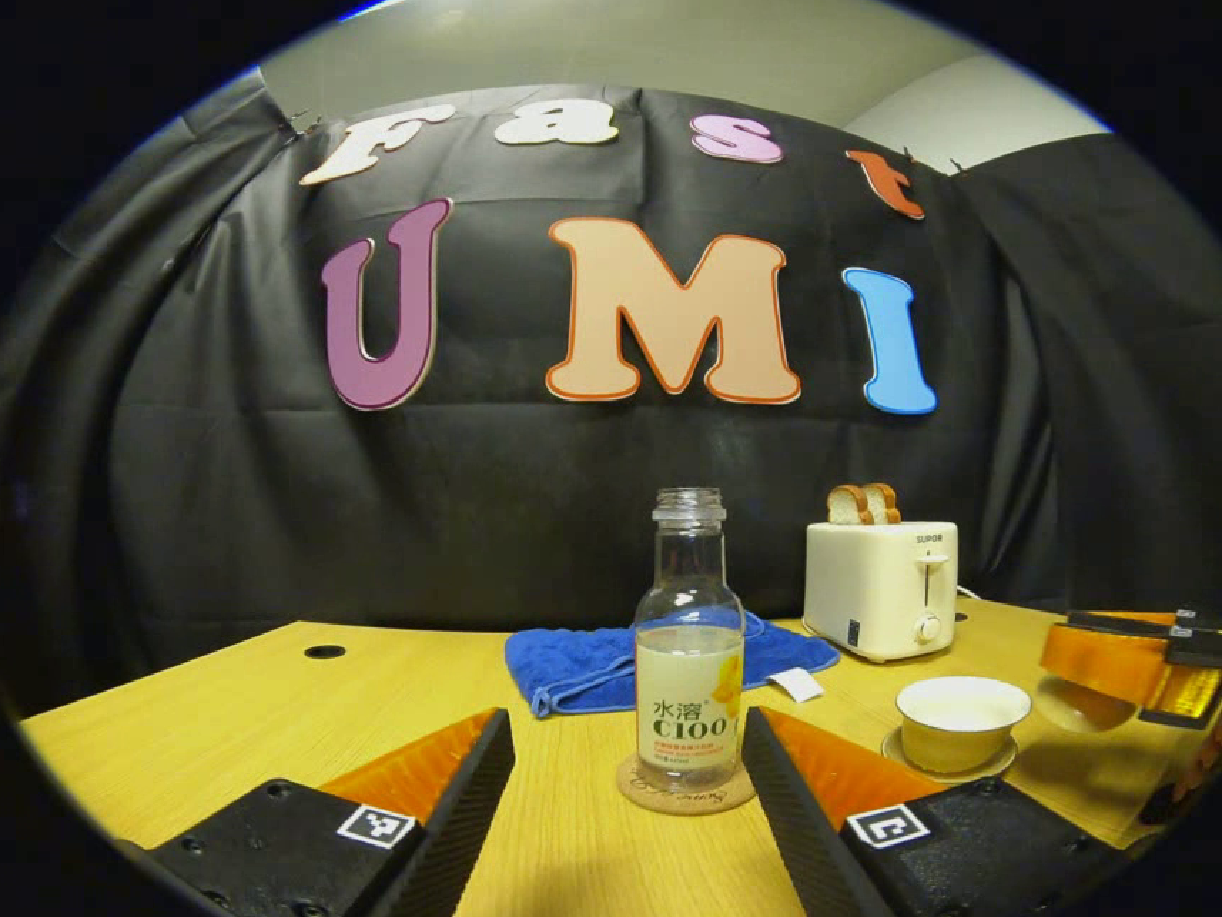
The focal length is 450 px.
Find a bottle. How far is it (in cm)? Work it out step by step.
Pixel: (692, 618)
Endpoints: (635, 640), (743, 640)
Apparent size = 743 - 635 = 108 px
Real size ≈ 5.1 cm
Depth = focal length × real size / apparent size = 450 × 5.1 / 108 = 21.2 cm
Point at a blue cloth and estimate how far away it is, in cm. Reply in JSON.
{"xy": [571, 663], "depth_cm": 39.5}
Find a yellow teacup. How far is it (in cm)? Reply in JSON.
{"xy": [957, 710], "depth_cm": 18.7}
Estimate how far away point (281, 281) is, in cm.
44.3
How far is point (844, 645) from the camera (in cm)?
43.4
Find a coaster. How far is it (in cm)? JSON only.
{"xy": [697, 803], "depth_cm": 19.3}
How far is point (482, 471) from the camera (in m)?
0.514
